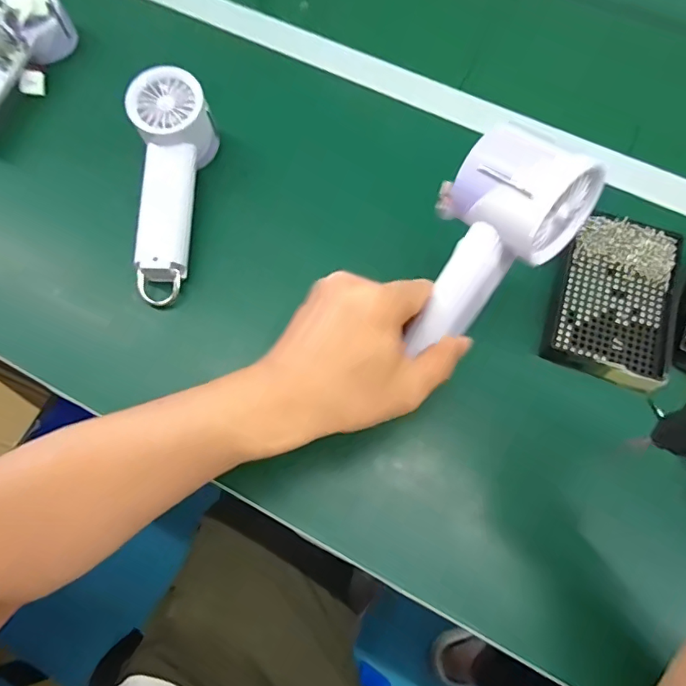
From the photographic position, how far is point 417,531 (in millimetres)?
353

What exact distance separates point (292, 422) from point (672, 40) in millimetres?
517

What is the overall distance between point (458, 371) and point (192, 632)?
0.346 metres

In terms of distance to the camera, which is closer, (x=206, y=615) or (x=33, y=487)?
(x=33, y=487)

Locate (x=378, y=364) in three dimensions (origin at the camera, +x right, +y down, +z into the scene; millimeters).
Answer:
(19, 12, 272)

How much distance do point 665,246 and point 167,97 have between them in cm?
43.7

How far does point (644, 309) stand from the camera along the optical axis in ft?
1.303

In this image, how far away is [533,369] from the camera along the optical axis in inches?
17.58

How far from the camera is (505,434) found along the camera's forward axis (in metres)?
0.455

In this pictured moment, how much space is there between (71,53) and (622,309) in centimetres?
58.8

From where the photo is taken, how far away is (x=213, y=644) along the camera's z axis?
1.454 feet

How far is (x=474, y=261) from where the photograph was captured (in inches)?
11.70

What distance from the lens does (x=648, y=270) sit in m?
0.407

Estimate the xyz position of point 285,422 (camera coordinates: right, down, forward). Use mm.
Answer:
(-32, 44, 274)

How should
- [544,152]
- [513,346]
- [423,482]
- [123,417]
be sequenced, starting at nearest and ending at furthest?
1. [544,152]
2. [123,417]
3. [423,482]
4. [513,346]

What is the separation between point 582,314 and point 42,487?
395 millimetres

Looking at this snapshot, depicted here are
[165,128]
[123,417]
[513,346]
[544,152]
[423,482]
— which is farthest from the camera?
[513,346]

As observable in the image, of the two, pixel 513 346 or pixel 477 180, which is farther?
pixel 513 346

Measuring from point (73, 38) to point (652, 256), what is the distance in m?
0.596

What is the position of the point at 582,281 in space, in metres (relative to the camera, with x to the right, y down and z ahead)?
(0.199, -0.051, 0.408)

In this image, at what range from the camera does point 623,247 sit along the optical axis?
0.413m

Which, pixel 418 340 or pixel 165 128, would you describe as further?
pixel 165 128

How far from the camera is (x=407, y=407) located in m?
0.280
